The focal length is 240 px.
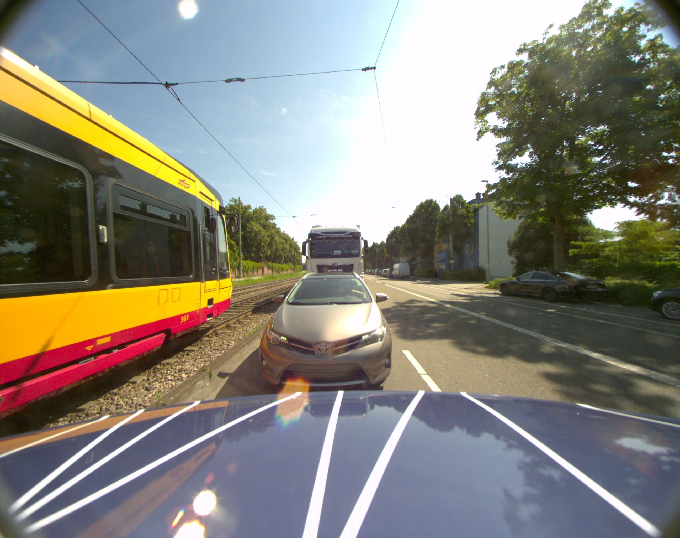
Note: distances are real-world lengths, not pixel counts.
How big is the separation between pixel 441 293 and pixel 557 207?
8.48 meters

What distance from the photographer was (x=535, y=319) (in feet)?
24.2

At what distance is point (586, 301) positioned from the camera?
36.4 feet

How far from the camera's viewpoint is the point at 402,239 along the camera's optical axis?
52081mm

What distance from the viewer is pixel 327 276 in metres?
10.1

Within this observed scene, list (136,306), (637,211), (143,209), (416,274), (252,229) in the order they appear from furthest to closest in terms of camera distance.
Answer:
(252,229)
(416,274)
(637,211)
(143,209)
(136,306)

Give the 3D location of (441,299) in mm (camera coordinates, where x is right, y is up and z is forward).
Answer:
(4993, -1383, 11946)

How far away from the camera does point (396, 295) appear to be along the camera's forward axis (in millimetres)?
13838

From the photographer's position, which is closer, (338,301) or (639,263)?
(338,301)

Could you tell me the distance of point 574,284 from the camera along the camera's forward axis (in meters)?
10.3

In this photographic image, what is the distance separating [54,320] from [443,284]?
85.4 ft

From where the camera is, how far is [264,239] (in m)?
49.6

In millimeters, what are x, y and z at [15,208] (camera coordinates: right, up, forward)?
(-2777, 533, 2033)

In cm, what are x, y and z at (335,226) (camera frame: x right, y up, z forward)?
(-29, 222, 1188)

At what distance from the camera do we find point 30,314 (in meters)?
2.07

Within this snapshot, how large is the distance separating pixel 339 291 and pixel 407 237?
4218 centimetres

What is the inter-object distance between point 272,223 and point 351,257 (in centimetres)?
5869

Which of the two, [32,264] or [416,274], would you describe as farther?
[416,274]

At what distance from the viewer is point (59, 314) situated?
7.54 feet

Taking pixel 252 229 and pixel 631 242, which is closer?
pixel 631 242

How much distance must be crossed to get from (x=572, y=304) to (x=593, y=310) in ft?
4.94

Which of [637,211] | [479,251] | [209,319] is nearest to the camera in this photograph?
[209,319]

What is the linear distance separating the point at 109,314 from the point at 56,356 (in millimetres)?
598
